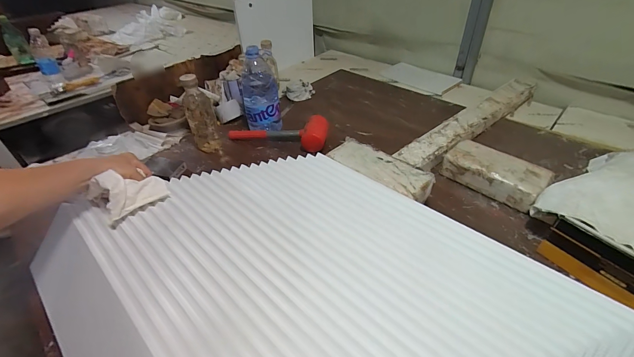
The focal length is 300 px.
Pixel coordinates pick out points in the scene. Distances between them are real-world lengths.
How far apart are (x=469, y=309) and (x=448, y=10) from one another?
139.2cm

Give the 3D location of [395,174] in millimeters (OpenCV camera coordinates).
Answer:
(155, -8, 596)

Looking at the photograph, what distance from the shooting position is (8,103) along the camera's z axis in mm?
1323

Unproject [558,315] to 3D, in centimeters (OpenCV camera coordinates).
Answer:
(30.4, 17.3, 38.1)

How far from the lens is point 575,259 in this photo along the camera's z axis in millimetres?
513

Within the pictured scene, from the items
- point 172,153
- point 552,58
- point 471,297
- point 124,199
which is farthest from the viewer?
point 552,58

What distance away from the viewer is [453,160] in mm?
696

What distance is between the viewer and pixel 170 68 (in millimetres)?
1113

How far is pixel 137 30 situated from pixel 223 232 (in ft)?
7.311

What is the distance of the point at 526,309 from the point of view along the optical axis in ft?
1.272

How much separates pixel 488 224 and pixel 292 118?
637 mm

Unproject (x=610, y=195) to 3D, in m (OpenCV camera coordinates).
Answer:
(0.519, 0.029, 0.537)

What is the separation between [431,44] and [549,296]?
118.6 centimetres

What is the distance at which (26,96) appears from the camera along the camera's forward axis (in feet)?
4.470

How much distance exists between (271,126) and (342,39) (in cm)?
85.4

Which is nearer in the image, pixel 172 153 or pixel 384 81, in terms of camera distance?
pixel 172 153

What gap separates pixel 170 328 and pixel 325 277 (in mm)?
210

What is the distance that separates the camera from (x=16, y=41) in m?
1.828

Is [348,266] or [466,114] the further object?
[466,114]

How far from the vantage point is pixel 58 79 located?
4.781ft

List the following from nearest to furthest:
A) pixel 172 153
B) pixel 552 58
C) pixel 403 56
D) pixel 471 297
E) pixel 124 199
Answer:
1. pixel 471 297
2. pixel 124 199
3. pixel 172 153
4. pixel 552 58
5. pixel 403 56

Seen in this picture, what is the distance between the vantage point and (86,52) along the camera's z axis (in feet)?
5.841

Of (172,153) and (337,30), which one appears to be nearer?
(172,153)
